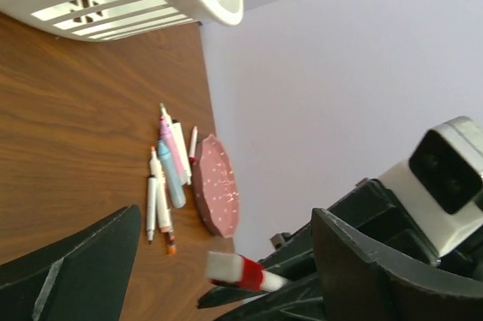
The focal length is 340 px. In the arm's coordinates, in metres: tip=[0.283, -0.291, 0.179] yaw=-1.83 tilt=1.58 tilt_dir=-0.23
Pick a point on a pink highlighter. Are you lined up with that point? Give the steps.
Pink highlighter: pixel (166, 133)
Where the gripper would land if lowered straight down: left of the picture
Gap right in the picture ≈ 0.145 m
Gap up in the picture ≈ 0.280 m
Picture right, in the arm's axes = (cos(yaw), sin(yaw)) = (cos(-1.83), sin(-1.83)) = (-0.256, -0.967)
Picture up, in the arm's axes = (-sin(yaw), cos(yaw)) = (0.967, -0.256)
Move = gap right · picture right + gap up · picture up = 0.145 · (-0.256, -0.967) + 0.280 · (0.967, -0.256) = (0.234, -0.212) m
Goal = tip + move = (0.283, -0.291) + (0.234, -0.212) = (0.517, -0.503) m
Distance to move = √(0.234² + (-0.212)²) = 0.316 m
Lined up (within 0.02 m)? 0.316 ≥ 0.02, so no
